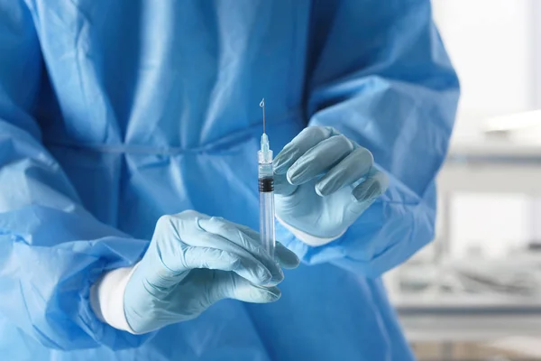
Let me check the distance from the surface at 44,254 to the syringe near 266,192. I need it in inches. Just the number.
7.5
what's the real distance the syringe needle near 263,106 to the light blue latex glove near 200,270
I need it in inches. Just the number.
8.3
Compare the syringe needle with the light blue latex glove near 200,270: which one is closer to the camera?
light blue latex glove
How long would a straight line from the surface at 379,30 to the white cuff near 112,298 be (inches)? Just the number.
15.7
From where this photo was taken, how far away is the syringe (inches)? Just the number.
30.8
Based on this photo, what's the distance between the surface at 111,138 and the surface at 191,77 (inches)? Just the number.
3.7
